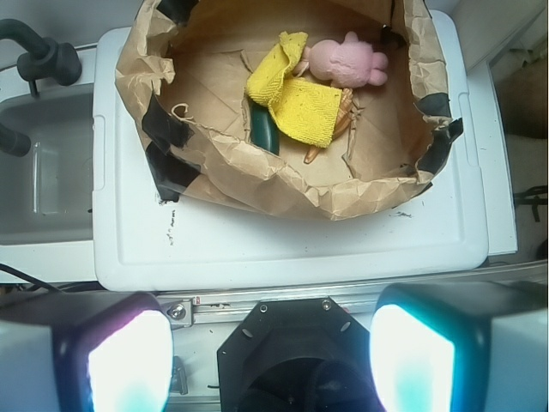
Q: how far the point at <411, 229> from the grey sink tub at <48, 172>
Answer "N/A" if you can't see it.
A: 39.1cm
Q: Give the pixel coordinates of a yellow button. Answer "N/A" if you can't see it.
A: N/A
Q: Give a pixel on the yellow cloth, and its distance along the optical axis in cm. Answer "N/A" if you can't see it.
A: <292, 96>, 26.5cm
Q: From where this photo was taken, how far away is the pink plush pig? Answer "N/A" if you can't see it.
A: 25.6cm
